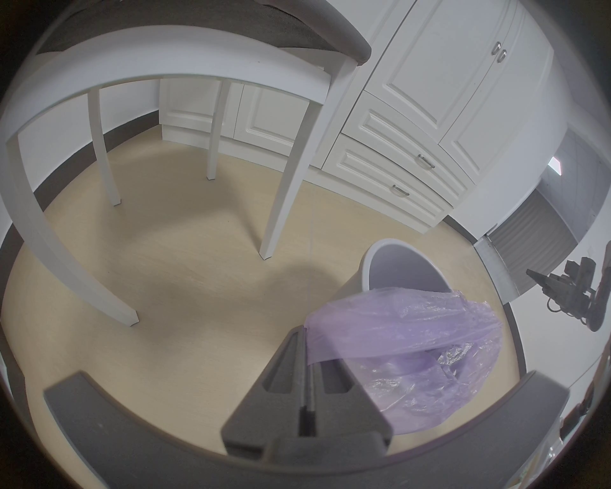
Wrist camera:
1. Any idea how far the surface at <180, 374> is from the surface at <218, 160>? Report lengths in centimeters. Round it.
72 cm
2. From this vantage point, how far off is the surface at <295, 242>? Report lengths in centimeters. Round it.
49 cm
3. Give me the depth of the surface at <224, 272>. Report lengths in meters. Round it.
0.35 m
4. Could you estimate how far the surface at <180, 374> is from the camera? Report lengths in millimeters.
195 mm
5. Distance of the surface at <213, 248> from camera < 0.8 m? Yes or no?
yes
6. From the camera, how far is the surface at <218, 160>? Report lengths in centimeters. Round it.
60 cm
